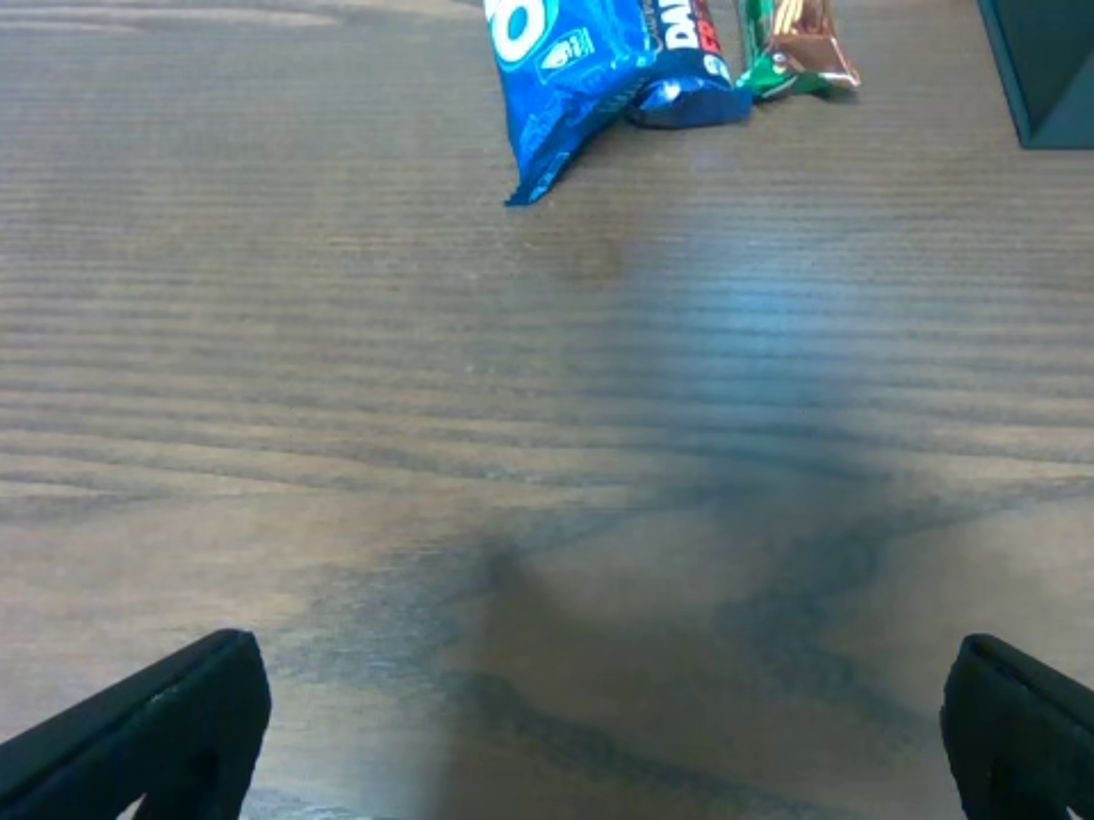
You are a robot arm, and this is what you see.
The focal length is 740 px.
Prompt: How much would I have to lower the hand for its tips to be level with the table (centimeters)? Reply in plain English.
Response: I'd estimate 7.6 centimetres.

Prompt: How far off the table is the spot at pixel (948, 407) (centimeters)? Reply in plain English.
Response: Its height is 0.0 centimetres.

